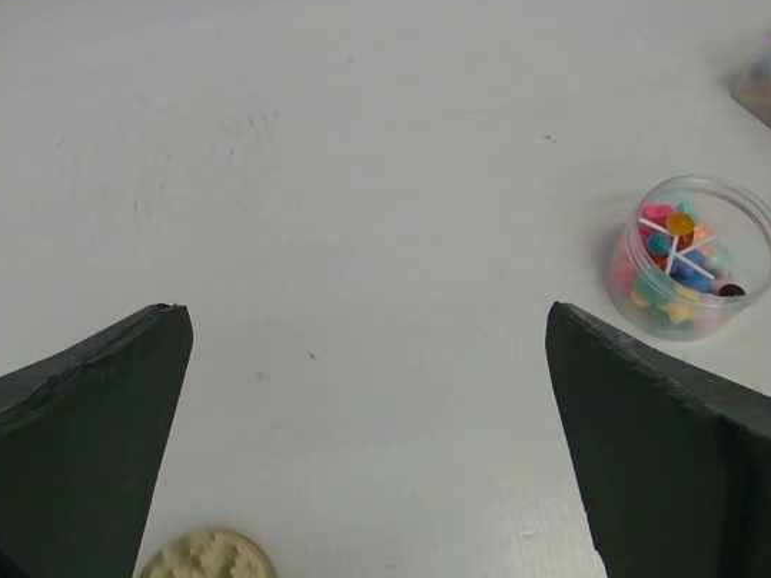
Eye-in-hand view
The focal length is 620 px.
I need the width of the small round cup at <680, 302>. 10.1 centimetres
